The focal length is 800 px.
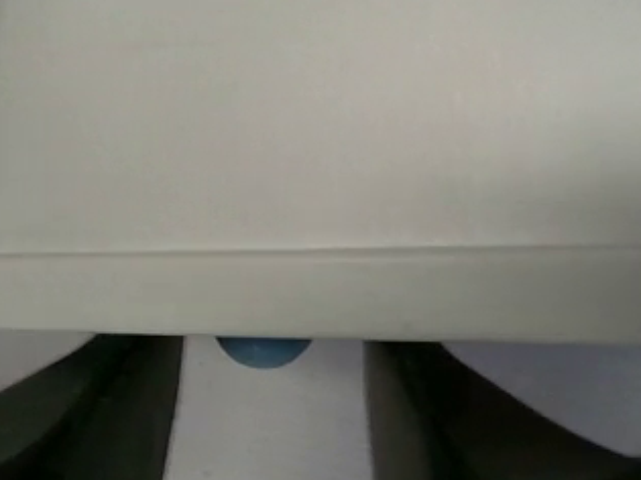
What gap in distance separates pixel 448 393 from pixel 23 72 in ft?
0.228

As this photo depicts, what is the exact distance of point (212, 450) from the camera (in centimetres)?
27.3

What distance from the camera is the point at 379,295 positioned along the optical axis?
0.090 meters

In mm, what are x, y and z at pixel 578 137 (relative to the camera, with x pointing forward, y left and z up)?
(82, -27, 11)

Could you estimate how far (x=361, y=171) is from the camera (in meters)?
0.090

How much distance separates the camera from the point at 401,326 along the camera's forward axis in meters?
0.090

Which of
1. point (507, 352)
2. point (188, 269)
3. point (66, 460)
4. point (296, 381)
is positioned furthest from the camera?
point (296, 381)

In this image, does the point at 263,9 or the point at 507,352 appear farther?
the point at 507,352

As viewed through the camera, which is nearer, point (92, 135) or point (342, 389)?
point (92, 135)

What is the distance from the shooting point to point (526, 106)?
0.276 ft

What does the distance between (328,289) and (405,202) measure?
0.044 ft

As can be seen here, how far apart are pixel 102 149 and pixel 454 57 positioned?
0.046m

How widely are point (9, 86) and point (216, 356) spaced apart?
17.6 centimetres

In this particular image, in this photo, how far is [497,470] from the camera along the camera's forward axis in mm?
69

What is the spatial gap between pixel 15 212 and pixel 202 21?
36 mm

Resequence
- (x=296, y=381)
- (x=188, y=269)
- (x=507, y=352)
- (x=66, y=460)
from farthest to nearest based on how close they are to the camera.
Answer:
(x=296, y=381) → (x=507, y=352) → (x=188, y=269) → (x=66, y=460)

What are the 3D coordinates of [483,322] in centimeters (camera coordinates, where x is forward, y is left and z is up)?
(8.7, -1.8, -0.9)

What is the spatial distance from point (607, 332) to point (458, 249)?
1.7 cm

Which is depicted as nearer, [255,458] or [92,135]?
[92,135]

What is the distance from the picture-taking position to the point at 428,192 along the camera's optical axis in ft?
0.288

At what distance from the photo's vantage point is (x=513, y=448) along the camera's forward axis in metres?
0.077

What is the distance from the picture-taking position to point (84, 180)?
0.335 ft

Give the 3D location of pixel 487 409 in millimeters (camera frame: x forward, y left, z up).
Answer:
(91, -19, -19)
